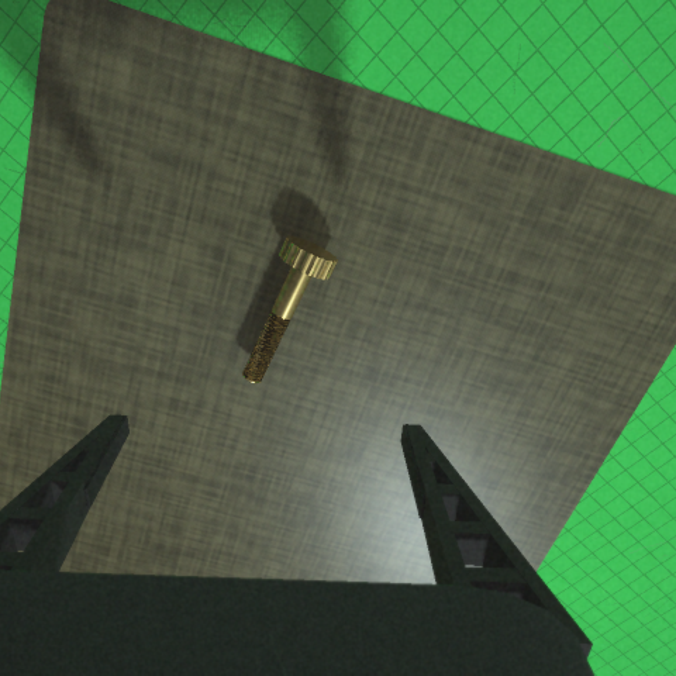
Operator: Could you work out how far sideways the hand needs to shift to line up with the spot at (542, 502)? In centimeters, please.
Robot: 11cm to the right.
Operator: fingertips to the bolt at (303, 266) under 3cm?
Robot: No.
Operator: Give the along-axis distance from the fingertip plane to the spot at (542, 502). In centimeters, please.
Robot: About 6cm.
